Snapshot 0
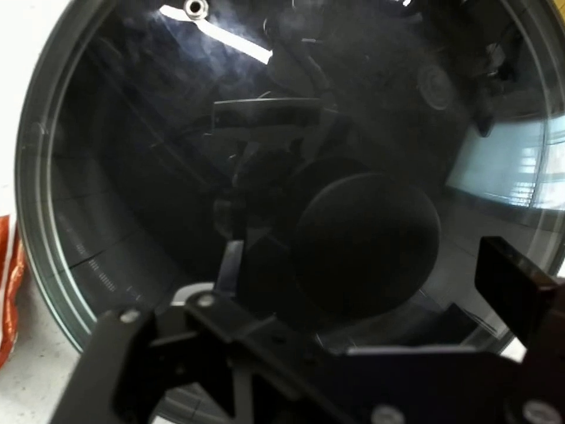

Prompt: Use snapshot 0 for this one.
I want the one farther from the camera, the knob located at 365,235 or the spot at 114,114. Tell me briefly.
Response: Looks like the spot at 114,114.

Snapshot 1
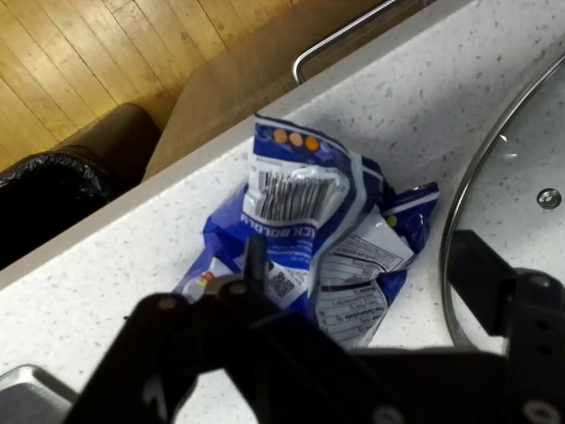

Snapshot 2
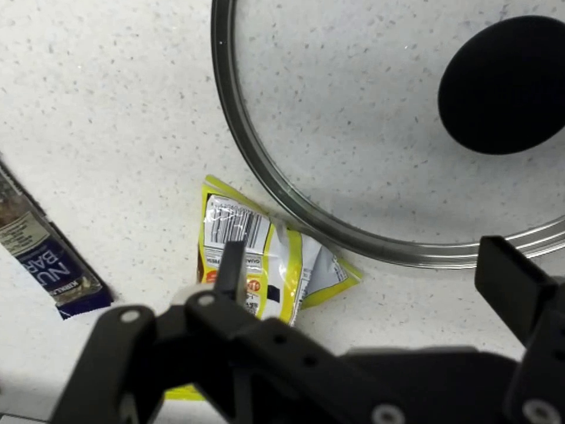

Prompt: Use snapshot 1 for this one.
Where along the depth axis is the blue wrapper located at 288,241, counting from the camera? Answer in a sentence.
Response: I'd say 179 millimetres.

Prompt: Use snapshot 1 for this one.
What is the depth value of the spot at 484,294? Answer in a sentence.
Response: It's roughly 138 millimetres from the lens.

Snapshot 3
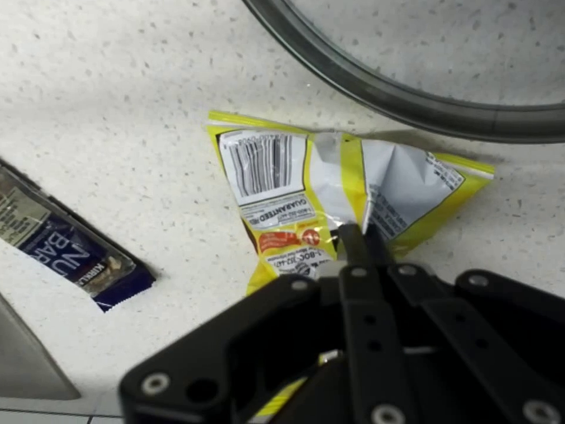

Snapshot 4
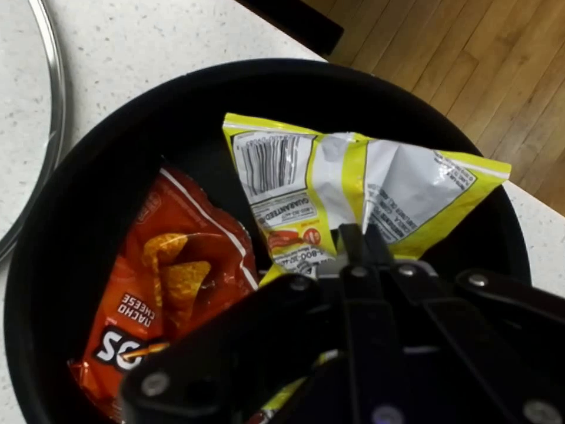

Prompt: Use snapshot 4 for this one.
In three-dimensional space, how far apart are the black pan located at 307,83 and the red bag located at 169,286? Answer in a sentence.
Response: The distance is about 129 millimetres.

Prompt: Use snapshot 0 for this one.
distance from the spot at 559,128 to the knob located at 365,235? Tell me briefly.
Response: Around 139 millimetres.

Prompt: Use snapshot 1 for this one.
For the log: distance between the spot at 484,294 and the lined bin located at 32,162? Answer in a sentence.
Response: That's roughly 564 millimetres.

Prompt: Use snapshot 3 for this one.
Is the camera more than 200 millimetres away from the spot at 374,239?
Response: no

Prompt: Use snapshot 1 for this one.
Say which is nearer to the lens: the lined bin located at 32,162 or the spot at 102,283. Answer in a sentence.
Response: It's the spot at 102,283.

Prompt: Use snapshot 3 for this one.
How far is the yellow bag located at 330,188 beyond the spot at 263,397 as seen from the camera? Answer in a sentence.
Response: The yellow bag located at 330,188 sits 70 millimetres further back.

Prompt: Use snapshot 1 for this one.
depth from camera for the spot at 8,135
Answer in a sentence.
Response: I'd estimate 1016 millimetres.

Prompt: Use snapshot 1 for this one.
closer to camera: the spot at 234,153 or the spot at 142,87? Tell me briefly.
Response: The spot at 234,153, by the look of it.

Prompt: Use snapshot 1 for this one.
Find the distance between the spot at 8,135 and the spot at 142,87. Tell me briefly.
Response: Straight line: 340 millimetres.

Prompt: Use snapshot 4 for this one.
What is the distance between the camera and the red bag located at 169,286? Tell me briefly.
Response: Approximately 230 millimetres.

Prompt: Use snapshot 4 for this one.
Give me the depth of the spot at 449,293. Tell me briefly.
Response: Approximately 117 millimetres.

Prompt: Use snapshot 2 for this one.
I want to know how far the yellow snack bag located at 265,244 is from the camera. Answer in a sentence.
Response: The yellow snack bag located at 265,244 sits about 269 millimetres away.

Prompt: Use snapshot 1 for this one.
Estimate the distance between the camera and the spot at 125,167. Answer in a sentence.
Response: The spot at 125,167 sits about 670 millimetres away.

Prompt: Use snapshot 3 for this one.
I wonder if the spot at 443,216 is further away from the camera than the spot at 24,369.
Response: no

